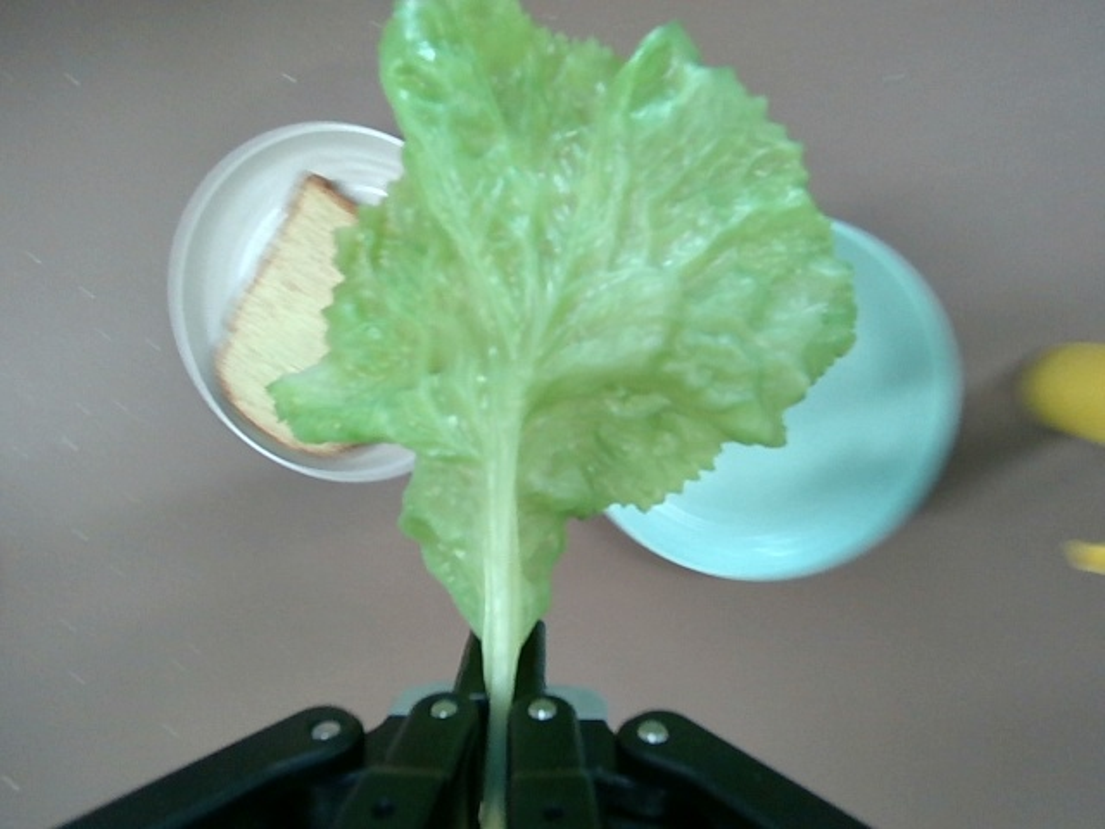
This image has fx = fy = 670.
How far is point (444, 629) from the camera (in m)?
0.434
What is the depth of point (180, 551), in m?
0.451
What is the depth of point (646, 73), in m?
0.132
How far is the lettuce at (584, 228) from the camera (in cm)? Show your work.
Real size ≈ 10.7 cm
Endpoints: (368, 441), (736, 80)
Size in pixels = √((736 - 368)² + (441 - 80)²) = 516 px
Distance from the camera = focal length · real size / size in pixels = 670 · 10.7 / 516 = 13.9 cm
